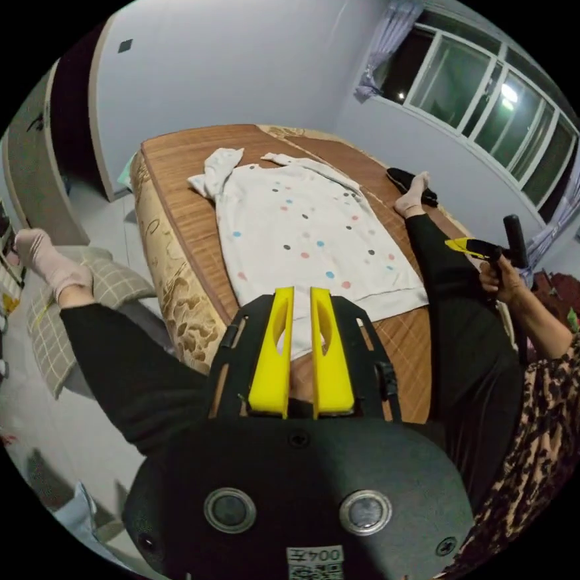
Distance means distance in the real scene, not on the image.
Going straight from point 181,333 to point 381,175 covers 147 centimetres.
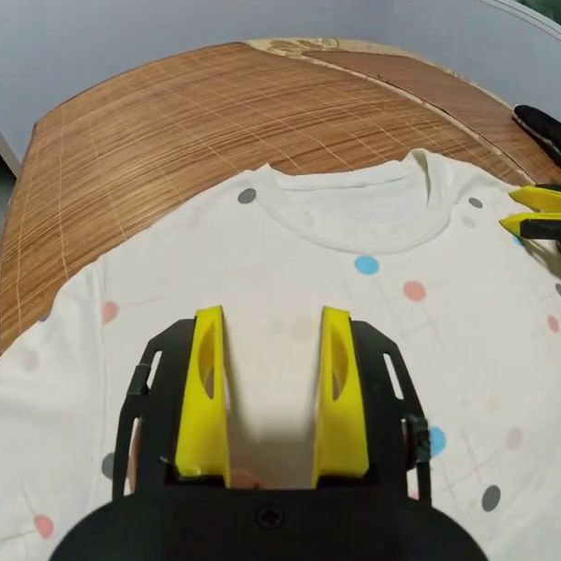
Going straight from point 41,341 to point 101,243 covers 12 centimetres.
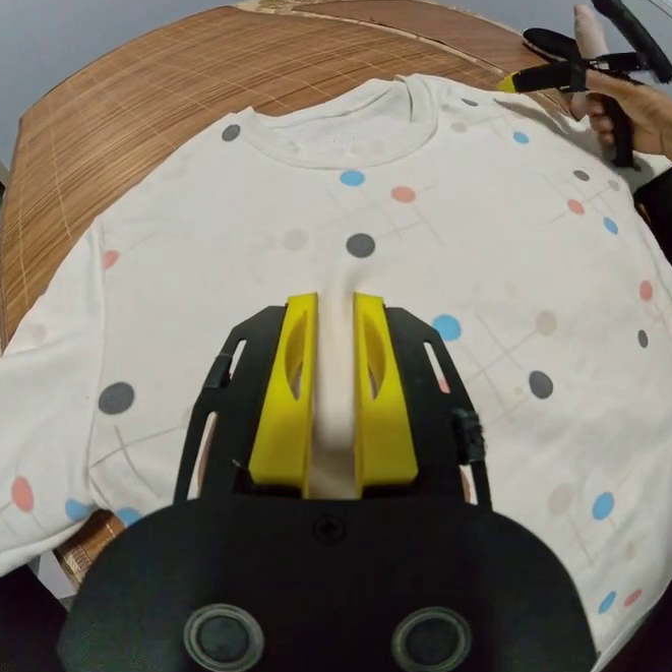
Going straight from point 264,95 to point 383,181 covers 24 centimetres.
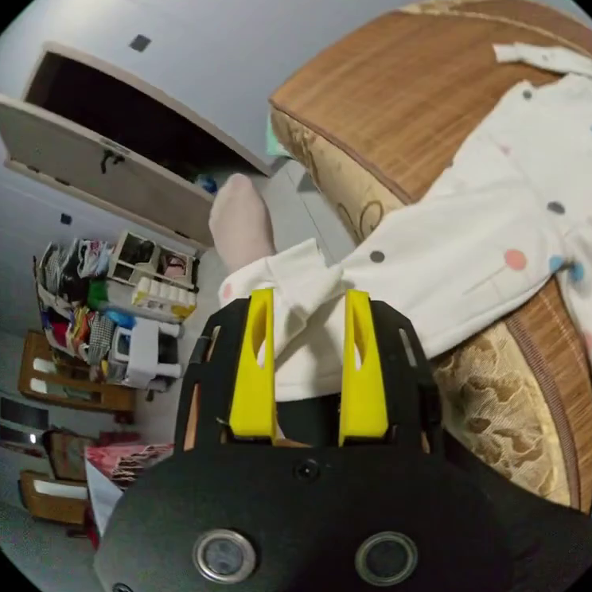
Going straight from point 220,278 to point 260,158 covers 110 centimetres.
